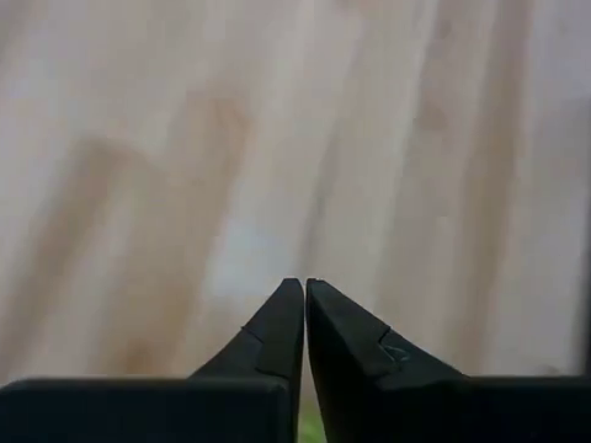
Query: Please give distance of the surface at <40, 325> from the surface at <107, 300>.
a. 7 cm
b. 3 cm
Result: b.
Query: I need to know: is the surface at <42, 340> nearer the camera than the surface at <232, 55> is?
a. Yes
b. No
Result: a.
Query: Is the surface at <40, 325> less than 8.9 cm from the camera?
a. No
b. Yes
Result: a.
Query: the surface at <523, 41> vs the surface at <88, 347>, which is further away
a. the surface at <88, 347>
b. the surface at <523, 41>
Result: b.
